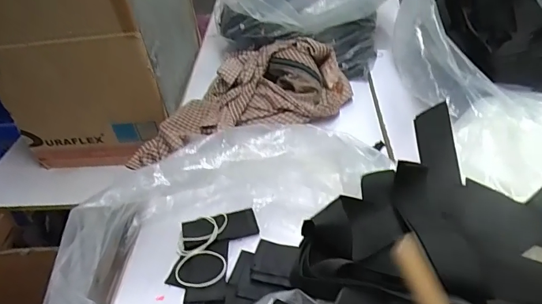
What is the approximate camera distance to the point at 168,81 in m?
0.809

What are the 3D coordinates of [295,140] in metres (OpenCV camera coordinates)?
(0.033, -0.016, 0.556)

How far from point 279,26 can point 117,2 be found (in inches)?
12.86

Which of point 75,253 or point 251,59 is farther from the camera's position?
point 251,59

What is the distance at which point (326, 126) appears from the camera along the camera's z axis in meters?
0.755

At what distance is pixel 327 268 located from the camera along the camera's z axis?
1.399 ft

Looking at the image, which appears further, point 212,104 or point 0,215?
point 0,215

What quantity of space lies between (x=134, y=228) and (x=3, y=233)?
905 millimetres

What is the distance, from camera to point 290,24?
0.834 meters

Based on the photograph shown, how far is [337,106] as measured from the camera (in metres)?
0.765

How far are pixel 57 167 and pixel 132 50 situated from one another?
363 mm

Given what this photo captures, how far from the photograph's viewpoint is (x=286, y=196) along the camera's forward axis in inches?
24.75

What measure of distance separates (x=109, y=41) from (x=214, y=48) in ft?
1.448

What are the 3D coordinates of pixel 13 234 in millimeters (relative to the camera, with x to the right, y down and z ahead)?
(-813, 261, 1316)

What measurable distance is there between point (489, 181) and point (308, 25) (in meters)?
0.501

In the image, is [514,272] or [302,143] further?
[302,143]

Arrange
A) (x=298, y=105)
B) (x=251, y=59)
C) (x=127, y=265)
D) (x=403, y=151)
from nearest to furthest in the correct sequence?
(x=127, y=265) < (x=403, y=151) < (x=298, y=105) < (x=251, y=59)

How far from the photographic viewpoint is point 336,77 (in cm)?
79.8

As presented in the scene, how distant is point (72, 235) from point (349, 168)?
32.1 centimetres

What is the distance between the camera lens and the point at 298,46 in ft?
2.509

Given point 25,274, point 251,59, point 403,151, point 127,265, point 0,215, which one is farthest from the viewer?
point 0,215

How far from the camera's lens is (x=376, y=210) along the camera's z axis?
1.638 ft

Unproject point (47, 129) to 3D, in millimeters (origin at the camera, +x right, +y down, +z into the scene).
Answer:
(-433, -44, 808)
